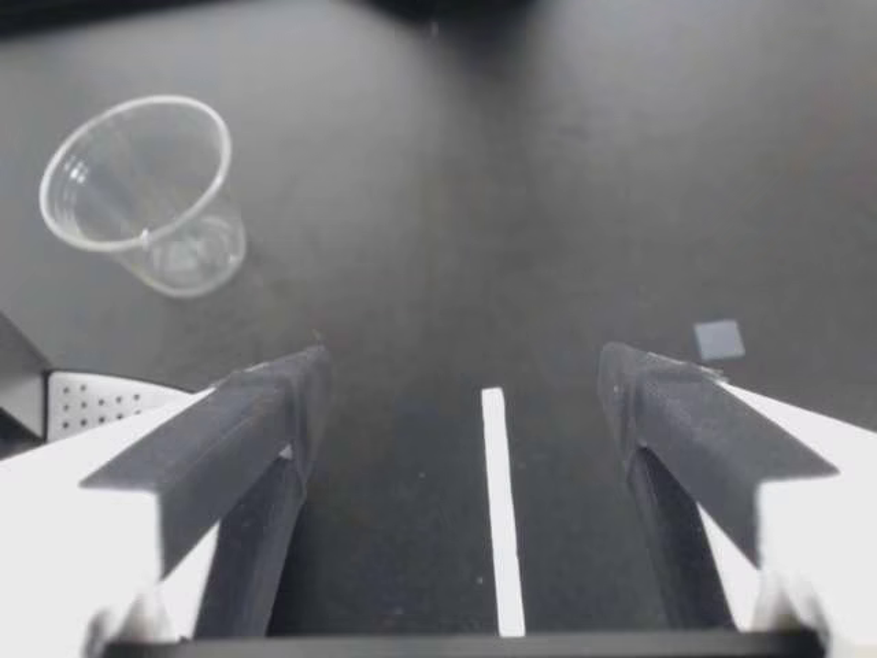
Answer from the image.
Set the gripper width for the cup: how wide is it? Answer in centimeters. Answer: 9.4
